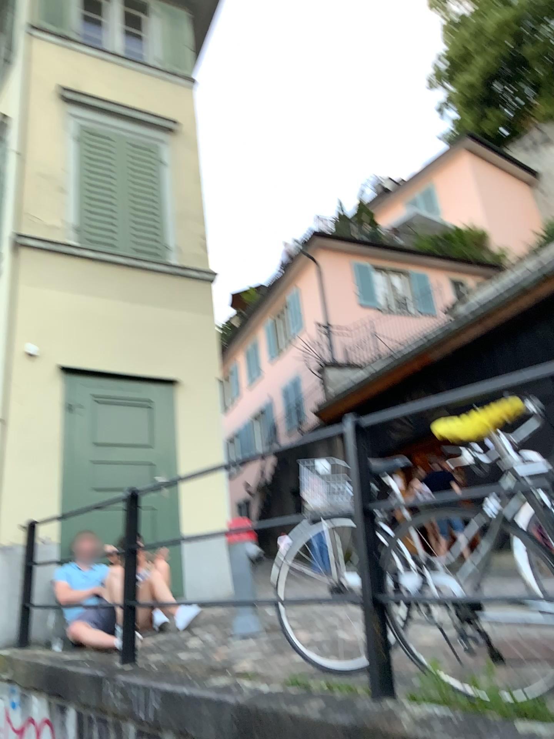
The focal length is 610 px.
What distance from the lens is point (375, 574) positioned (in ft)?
9.16

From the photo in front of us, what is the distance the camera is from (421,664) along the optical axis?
2098 mm

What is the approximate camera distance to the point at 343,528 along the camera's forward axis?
298 cm

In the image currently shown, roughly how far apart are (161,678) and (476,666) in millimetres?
1392

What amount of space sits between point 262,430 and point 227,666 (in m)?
1.70

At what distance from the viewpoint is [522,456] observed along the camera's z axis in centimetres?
183

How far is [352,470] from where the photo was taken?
2.87 meters

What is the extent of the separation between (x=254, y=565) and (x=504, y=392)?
2.62 meters

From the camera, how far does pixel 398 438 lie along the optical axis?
7.27 ft

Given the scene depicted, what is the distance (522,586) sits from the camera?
262cm

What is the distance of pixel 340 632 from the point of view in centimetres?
368

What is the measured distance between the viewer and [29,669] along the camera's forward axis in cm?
377

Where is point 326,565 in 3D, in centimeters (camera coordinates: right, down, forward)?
(24, 99, 297)

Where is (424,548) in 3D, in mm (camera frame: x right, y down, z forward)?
(610, 767, 2527)

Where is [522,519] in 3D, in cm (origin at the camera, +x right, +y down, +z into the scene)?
(76, 48, 189)
